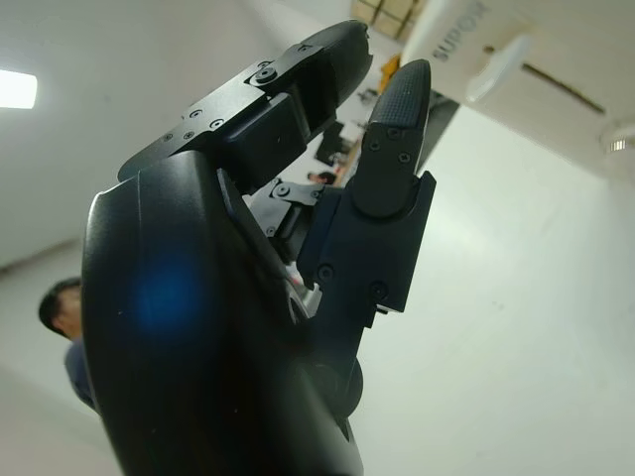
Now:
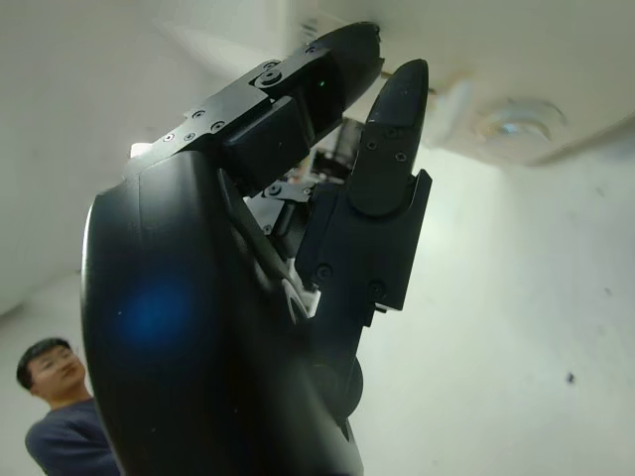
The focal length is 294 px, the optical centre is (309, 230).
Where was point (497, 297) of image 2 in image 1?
[582, 311]
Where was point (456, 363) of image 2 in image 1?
[521, 369]
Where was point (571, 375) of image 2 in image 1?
out of view
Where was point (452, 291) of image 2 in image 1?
[526, 298]
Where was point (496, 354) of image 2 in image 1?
[572, 366]
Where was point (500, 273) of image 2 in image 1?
[590, 286]
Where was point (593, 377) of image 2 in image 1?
out of view
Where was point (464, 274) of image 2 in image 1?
[544, 283]
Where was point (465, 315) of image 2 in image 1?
[539, 324]
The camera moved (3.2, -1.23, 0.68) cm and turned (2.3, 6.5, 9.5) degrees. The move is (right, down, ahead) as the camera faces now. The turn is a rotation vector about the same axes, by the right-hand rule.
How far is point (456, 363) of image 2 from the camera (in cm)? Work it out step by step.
Same point in image 1: (521, 369)
Lens distortion: small
Without the rotation = (521, 369) rotated by (-2.3, -6.5, -9.5) degrees = (496, 340)
Disparity in x = 496 - 456 = 40 px
Pixels from centre = 496 - 309 = 187 px
Depth = (focal length · move right - pixels from centre · move ahead) / disparity = (294 · 3.2 - 187 · 0.68) / 40 = (940.8 - 127.16) / 40 = 813.64 / 40 = 20.3 cm
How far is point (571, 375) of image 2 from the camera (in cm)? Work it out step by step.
Same point in image 1: out of view, so can't triangulate
Depth ≈ 12.7 cm
